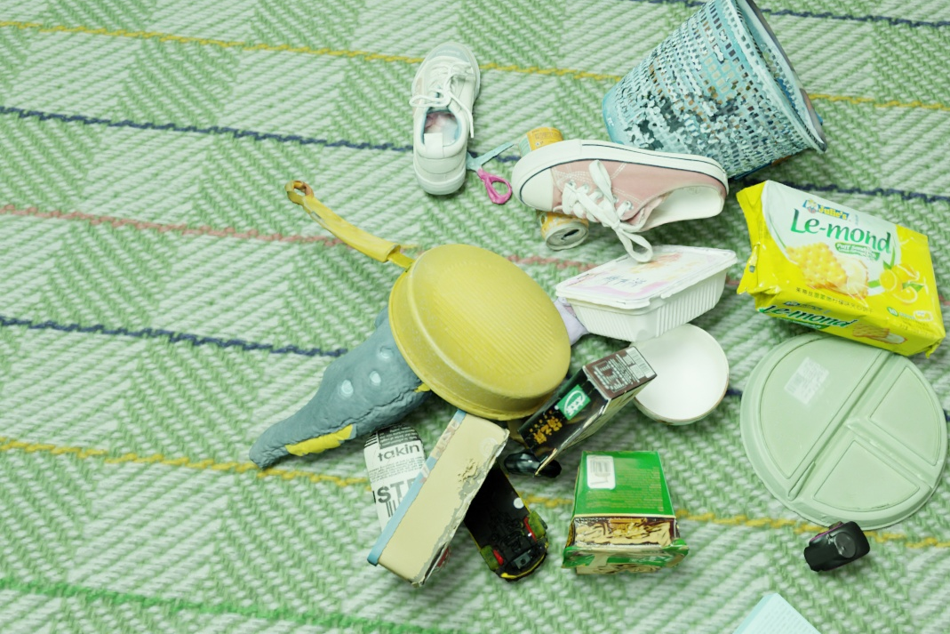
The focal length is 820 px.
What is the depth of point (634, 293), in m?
0.86
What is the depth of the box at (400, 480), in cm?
84.4
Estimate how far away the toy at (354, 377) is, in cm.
88.4
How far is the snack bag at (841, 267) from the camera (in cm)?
90.9
